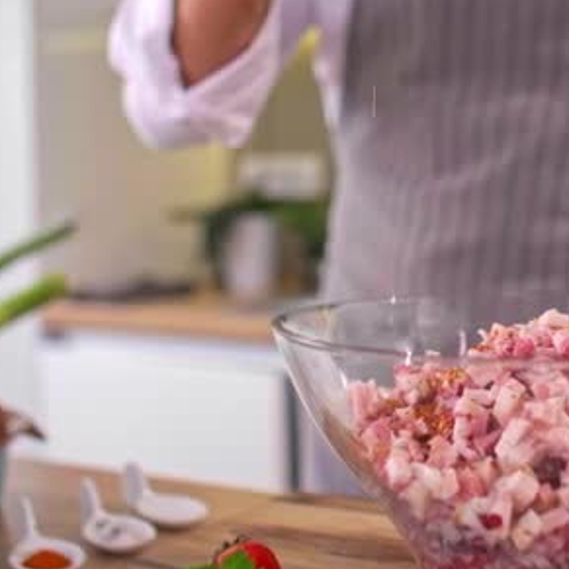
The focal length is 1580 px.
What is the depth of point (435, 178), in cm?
119.7
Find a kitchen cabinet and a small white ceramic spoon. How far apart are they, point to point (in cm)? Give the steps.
Kitchen cabinet: at (169, 407), depth ~ 194.5 cm
Small white ceramic spoon: at (38, 544), depth ~ 90.2 cm
Offset in the image plane ~ 12.5 cm
Depth offset = 194.5 - 90.2 = 104.3 cm
Straight-line distance = sqrt(offset in the image plane**2 + depth offset**2) = sqrt(12.5**2 + 104.3**2) = 105.0 cm
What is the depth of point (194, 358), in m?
1.935
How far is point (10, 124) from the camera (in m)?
2.046
